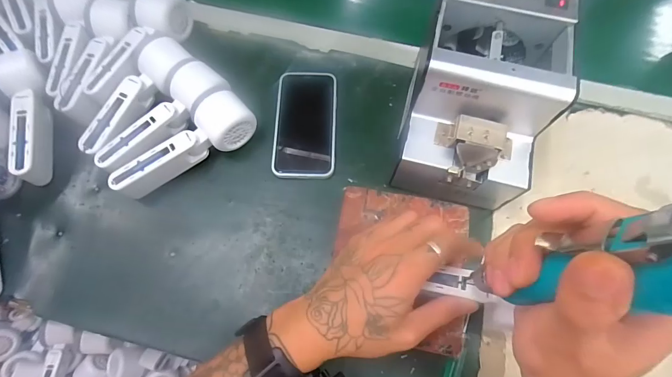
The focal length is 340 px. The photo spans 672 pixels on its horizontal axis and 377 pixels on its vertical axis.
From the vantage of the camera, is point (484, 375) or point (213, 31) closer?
point (484, 375)

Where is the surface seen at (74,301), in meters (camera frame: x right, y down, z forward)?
(-0.268, 0.116, 0.350)

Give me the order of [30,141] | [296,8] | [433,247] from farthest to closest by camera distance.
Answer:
[296,8], [30,141], [433,247]

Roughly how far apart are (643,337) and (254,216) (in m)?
0.33

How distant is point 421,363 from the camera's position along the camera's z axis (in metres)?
0.34

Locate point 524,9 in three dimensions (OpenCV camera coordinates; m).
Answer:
(0.171, -0.163, 0.310)

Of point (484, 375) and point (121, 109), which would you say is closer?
point (484, 375)

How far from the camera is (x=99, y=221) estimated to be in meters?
0.39

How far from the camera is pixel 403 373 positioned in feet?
1.10

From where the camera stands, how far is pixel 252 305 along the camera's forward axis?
35.7 centimetres

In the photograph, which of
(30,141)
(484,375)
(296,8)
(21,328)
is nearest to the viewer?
(484,375)

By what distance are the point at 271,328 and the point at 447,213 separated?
20.4 centimetres

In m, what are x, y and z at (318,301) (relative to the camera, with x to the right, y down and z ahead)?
(-0.014, 0.091, 0.276)

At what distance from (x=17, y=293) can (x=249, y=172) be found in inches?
10.48

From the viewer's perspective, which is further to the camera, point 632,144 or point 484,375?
point 632,144

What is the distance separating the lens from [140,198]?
397mm

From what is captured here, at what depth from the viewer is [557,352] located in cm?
17.3

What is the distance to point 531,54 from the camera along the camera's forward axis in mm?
347

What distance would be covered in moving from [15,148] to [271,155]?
271mm

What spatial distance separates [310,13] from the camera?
4.877 ft

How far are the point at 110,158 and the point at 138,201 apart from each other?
5.5 cm

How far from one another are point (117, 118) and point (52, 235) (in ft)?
0.48

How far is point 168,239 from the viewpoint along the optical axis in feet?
1.25
